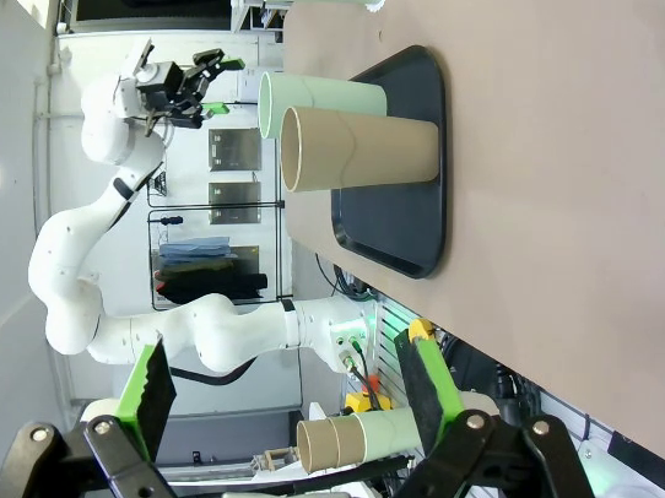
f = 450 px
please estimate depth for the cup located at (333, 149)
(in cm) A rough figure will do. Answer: 40 cm
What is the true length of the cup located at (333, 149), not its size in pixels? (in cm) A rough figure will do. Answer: 17 cm
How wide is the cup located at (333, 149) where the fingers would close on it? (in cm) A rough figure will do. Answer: 7 cm
